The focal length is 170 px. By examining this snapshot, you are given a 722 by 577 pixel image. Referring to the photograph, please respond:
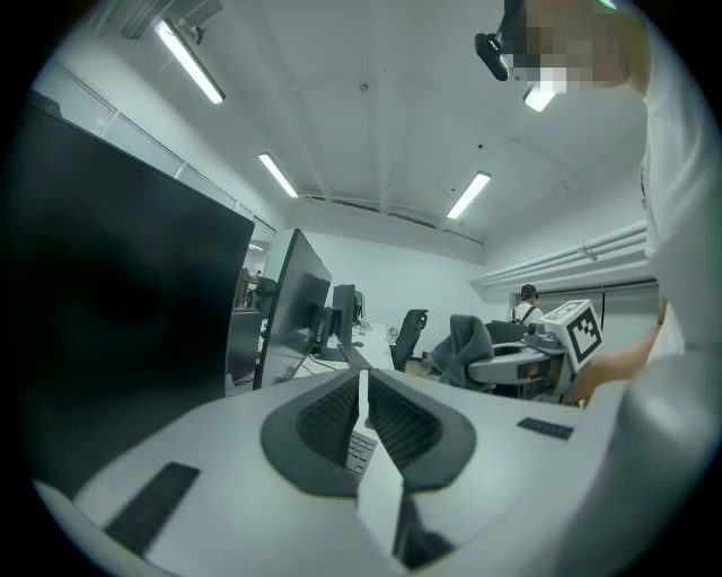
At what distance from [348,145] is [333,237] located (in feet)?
6.594

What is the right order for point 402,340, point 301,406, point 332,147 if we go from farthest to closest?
point 332,147 → point 402,340 → point 301,406

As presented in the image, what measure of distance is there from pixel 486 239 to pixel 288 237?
4.921m

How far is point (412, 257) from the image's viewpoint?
3.769m

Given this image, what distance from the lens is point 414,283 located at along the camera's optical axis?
3.652 m

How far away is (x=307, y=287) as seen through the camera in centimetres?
40.8

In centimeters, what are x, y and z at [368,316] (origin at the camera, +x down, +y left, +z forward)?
(59.9, -10.1, 355.4)

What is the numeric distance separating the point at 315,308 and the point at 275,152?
148.32 inches

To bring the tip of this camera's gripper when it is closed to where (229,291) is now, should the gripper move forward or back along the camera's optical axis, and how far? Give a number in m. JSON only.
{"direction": "forward", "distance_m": 0.039}

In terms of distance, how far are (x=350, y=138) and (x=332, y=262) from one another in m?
2.476

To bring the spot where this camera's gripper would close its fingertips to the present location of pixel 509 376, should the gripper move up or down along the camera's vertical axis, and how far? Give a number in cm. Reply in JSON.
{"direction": "down", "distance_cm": 5.3}

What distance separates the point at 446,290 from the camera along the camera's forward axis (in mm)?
3603

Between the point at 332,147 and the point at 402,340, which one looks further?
the point at 332,147

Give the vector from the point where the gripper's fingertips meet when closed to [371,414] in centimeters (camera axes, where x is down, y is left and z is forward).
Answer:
(3.0, 0.3, -1.3)

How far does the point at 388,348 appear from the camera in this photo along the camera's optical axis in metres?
1.428

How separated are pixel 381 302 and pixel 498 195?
3063 millimetres

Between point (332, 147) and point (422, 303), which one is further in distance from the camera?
point (422, 303)

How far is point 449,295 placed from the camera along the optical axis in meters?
3.578

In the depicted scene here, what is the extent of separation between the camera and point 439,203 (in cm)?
320.3

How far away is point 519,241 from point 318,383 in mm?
4000

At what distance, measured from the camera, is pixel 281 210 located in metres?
3.733

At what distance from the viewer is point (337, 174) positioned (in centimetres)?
313.6

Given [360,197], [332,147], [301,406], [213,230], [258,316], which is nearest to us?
[301,406]

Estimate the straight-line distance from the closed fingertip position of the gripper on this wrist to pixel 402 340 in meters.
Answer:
1.353

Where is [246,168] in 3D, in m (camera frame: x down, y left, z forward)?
(-2.158, 2.108, 2.336)

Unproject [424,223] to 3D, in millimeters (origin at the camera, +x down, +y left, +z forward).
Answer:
(-1614, -1533, 3989)

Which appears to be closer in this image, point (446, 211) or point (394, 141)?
point (394, 141)
